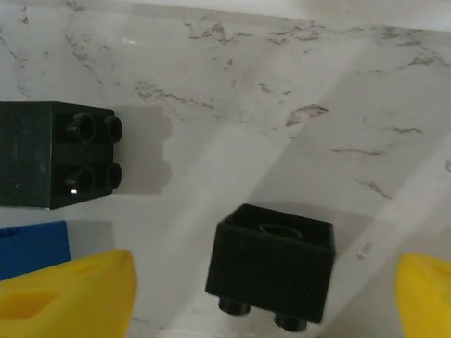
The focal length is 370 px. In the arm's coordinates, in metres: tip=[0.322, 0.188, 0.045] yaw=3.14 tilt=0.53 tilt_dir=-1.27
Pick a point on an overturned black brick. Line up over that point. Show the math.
Overturned black brick: at (271, 263)
Spot straight below the gripper: (265, 271)
Offset right in the image: about 0.002 m
Offset up in the image: about 0.003 m
Image right, in the arm's axes = (cos(yaw), sin(yaw)) = (cos(3.14), sin(3.14)) = (-1.000, 0.002)
Image up, in the arm's axes = (-sin(yaw), cos(yaw)) = (-0.002, -1.000)
Move = offset right * image right + offset up * image up = 0.002 * (-1.000, 0.002) + 0.003 * (-0.002, -1.000) = (-0.002, -0.003) m
New position = tip + move = (0.322, 0.188) + (-0.002, -0.003) = (0.320, 0.185) m
Distance to move = sqrt((-0.002)^2 + (-0.003)^2) = 0.004 m
Lined up already (within 0.02 m)? 0.004 < 0.02, so yes
